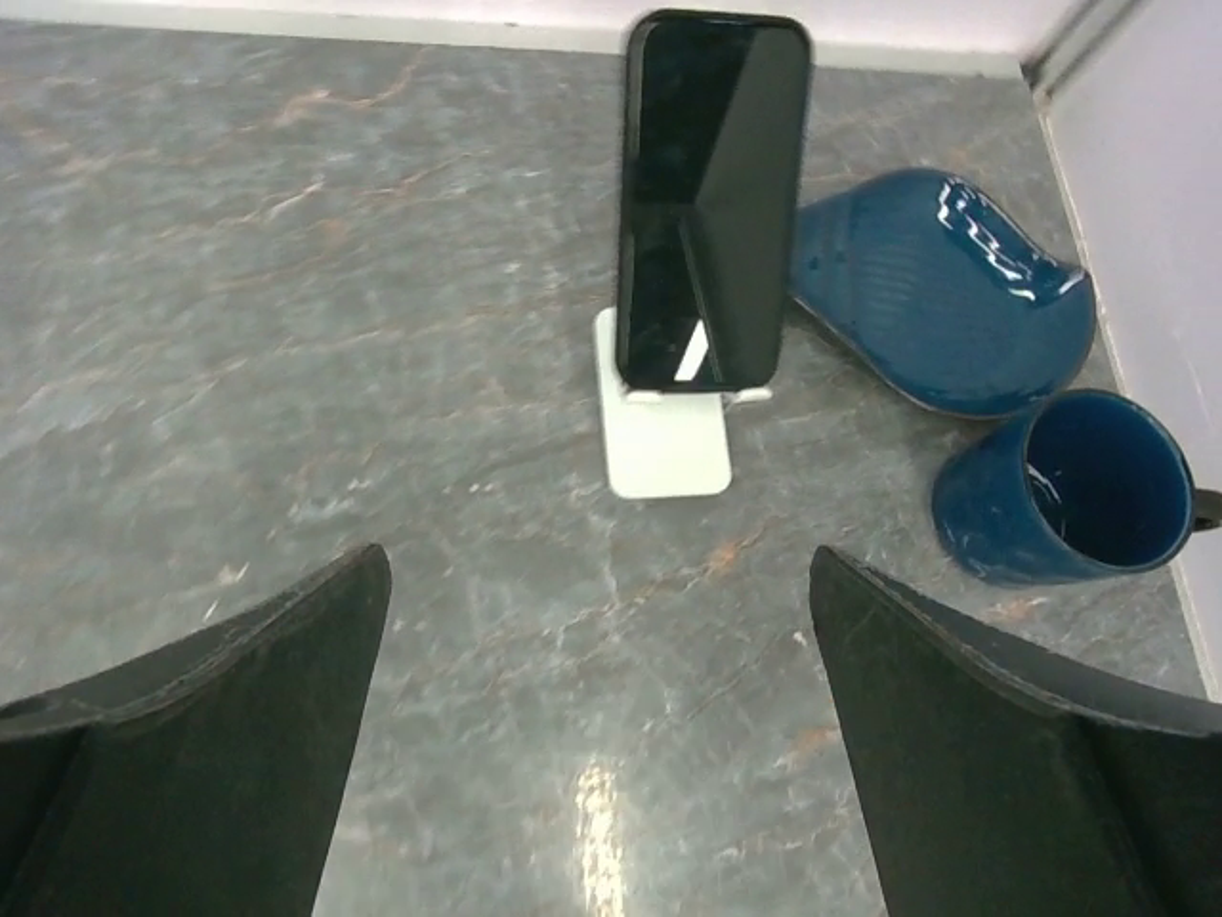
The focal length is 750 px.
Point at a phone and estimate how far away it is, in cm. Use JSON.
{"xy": [718, 81], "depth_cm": 28.5}
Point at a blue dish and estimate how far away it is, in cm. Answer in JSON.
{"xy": [974, 323], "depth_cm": 44.0}
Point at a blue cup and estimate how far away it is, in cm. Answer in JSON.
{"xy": [1079, 491], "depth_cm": 39.7}
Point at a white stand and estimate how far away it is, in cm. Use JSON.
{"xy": [669, 449], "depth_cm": 39.8}
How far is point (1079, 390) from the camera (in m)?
0.353
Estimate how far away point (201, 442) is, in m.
0.372
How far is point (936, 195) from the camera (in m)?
0.443
